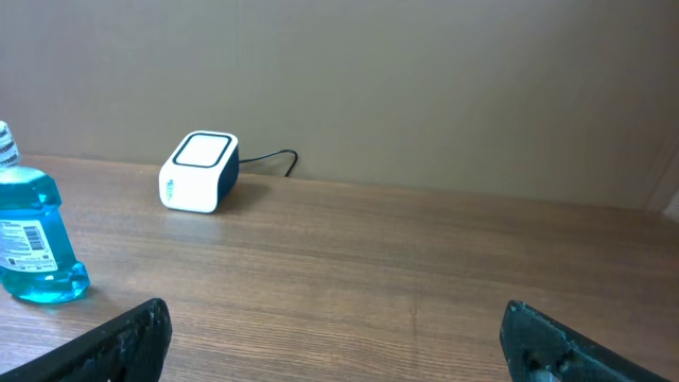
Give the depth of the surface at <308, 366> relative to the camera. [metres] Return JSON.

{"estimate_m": 0.29}

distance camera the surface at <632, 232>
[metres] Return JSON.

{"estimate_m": 0.55}

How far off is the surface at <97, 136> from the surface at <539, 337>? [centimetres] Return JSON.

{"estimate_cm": 78}

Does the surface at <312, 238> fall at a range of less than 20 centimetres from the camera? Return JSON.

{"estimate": false}

